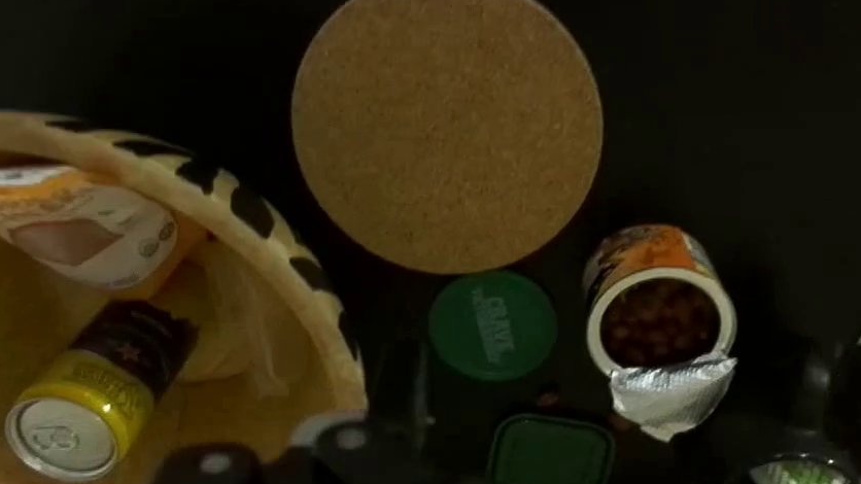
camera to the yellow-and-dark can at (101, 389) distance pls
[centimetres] 37.5
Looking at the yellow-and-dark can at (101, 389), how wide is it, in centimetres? 5.5
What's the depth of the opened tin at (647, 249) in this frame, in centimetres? 44.3
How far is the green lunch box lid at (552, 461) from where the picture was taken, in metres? 0.567
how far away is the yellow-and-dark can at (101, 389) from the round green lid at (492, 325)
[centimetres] 24.1
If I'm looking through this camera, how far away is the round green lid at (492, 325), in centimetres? 51.2
